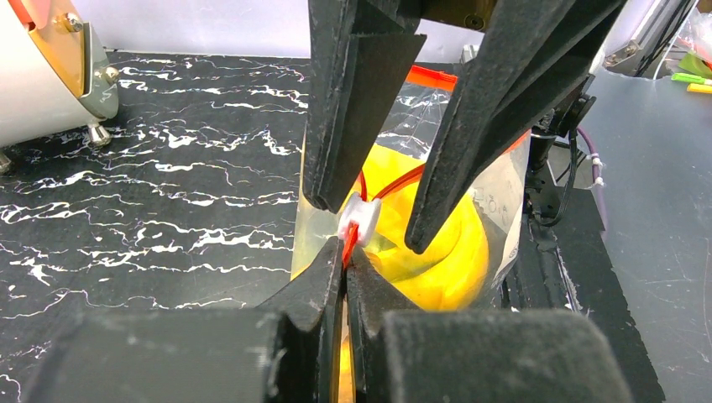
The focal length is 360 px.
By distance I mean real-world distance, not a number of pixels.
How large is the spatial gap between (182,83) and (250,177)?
0.268m

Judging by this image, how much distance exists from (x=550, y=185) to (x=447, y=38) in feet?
1.147

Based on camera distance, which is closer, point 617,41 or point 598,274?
point 598,274

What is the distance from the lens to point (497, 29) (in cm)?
6.9

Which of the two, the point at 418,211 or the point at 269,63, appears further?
the point at 269,63

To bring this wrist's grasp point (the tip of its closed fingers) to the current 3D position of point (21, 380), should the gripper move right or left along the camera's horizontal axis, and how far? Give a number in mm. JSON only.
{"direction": "left", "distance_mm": 26}

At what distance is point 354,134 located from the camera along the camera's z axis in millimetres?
105

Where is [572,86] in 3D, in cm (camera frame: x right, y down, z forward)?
(6.8, -3.6, 11.0)

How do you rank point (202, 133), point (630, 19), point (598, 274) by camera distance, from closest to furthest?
point (598, 274) → point (202, 133) → point (630, 19)

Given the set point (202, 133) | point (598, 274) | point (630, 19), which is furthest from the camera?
point (630, 19)

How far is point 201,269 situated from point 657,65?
0.782m

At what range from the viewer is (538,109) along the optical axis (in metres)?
0.108

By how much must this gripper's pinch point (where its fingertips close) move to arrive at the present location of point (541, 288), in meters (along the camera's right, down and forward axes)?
(0.203, 0.069, 0.229)

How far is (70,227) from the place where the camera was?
42.8 centimetres

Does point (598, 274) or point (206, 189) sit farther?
point (206, 189)

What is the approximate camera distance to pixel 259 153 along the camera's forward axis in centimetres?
50.5

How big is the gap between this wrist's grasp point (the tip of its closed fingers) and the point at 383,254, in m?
0.037

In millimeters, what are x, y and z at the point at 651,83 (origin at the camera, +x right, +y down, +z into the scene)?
(512, -206, 608)

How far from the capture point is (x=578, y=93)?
1.203ft

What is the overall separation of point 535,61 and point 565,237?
0.390 m

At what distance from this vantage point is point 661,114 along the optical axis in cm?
55.6

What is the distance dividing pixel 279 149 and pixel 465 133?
0.454m

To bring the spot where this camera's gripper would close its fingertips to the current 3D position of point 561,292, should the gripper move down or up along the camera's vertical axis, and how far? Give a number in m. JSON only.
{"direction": "down", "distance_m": 0.072}

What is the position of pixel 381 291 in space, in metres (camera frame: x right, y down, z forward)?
(0.008, 0.022, 0.092)

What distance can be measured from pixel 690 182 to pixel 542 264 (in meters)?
0.264

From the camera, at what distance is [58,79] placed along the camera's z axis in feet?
1.324

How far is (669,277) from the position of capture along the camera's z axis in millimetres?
383
